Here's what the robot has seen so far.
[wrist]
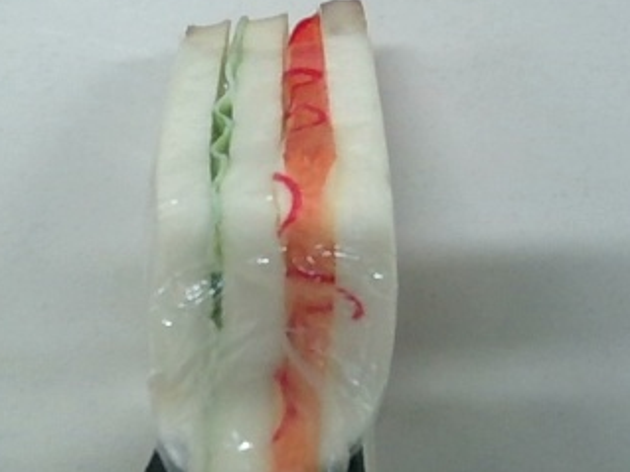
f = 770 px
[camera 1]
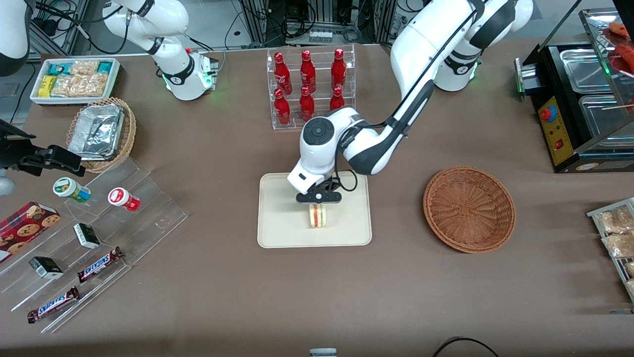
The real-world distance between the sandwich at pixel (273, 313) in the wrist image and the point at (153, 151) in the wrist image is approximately 11.1 centimeters.
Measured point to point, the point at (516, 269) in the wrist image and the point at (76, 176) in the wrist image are 13.9 centimeters apart.
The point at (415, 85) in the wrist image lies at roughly 23.2 centimeters from the camera.
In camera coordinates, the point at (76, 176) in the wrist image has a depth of 23.3 centimeters.
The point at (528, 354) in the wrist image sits 24.5 centimeters from the camera.
